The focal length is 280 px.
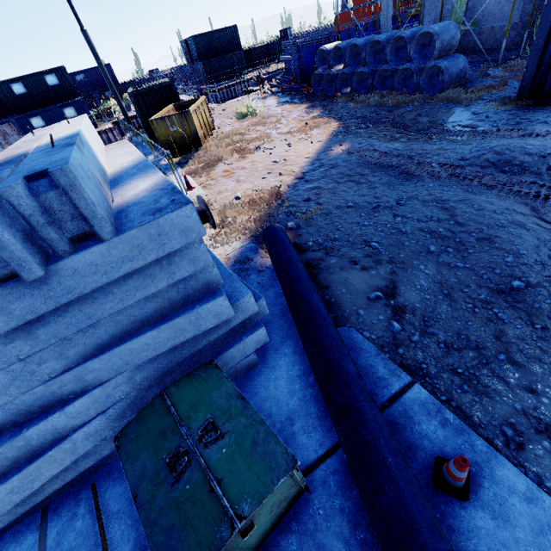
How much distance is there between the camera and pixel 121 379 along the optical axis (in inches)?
103

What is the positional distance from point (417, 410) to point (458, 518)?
0.86 m

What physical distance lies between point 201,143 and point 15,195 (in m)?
12.1

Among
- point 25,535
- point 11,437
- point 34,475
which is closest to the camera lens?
point 11,437

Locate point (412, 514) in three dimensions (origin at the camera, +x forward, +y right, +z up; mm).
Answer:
(1984, 989, -1721)

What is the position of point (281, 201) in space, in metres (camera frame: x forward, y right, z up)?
(7.00, 0.16, 1.87)

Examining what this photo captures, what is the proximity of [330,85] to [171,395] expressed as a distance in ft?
61.5

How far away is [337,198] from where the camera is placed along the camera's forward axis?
6.70 meters

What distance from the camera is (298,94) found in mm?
18359

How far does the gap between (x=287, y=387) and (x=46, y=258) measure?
272 cm

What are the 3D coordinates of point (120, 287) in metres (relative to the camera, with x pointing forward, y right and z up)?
(2.21, -1.24, -0.09)

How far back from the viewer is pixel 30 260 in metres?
1.70

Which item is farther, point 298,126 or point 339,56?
point 339,56

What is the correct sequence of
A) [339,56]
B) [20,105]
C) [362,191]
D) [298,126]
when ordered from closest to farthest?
[362,191]
[298,126]
[339,56]
[20,105]

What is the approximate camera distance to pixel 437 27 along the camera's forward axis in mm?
10352

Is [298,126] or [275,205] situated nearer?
[275,205]

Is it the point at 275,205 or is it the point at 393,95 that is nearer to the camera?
the point at 275,205

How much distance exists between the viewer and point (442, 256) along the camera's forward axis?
4422mm

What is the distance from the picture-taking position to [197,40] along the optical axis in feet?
109

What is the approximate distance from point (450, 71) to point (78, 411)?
1485 centimetres

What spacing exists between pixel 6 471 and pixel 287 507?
2.45 meters

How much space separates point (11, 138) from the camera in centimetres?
2466

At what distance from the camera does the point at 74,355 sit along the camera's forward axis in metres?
2.30
